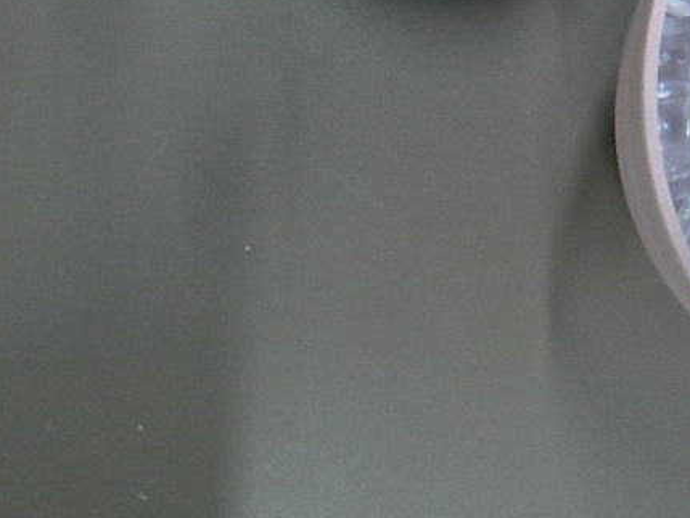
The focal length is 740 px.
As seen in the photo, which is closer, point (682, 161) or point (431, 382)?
point (682, 161)

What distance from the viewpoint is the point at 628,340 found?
0.281 m

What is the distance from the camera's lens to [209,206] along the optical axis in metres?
0.278

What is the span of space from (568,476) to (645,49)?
0.170 meters

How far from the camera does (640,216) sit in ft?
0.693

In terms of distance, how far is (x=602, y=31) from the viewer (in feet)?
0.910

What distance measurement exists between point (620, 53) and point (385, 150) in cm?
9.9

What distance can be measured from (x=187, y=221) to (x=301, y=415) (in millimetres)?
83

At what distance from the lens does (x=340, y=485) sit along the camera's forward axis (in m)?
0.281

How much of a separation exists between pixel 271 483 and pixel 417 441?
0.185 feet

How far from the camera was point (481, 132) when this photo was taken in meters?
0.278

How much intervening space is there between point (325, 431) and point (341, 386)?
18mm

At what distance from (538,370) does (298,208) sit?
4.32 inches

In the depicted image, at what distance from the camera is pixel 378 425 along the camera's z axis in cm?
28.1

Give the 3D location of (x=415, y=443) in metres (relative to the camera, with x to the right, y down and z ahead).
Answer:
(0.027, 0.069, 0.281)

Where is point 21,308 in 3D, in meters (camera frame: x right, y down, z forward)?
(-0.116, 0.017, 0.278)

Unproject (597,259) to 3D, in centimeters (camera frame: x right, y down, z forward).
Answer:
(9.7, 0.0, 28.0)

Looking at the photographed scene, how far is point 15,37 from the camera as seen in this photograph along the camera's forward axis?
27.5 centimetres

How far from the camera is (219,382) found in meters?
0.280

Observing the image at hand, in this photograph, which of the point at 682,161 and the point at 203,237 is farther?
the point at 203,237
